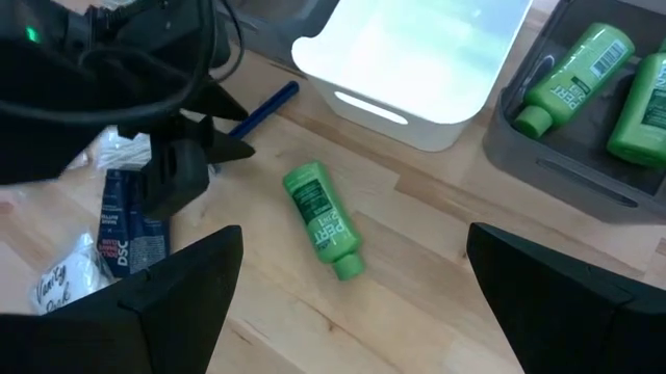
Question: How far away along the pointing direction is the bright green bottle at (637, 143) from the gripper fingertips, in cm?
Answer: Roughly 13.3 centimeters.

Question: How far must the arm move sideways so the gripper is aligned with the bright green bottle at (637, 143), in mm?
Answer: 201 millimeters to the right.

